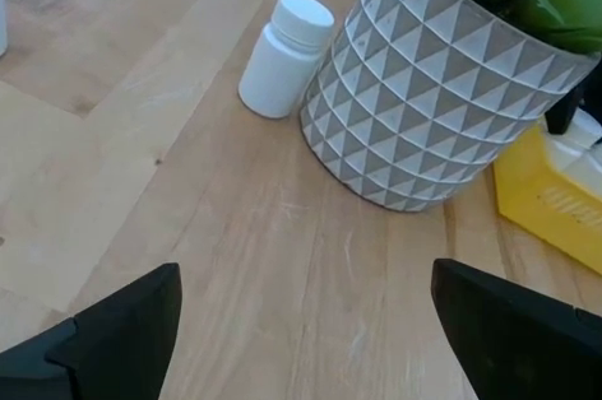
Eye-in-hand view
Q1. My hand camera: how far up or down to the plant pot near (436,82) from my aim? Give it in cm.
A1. 4.2cm up

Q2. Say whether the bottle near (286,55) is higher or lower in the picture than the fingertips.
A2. higher

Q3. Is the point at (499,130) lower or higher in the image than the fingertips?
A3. higher

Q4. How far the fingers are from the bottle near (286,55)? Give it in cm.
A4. 17.2cm

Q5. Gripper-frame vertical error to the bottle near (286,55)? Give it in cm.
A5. 5.4cm up

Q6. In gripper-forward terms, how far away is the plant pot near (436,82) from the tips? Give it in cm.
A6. 11.7cm

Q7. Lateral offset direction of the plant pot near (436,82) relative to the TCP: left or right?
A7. right

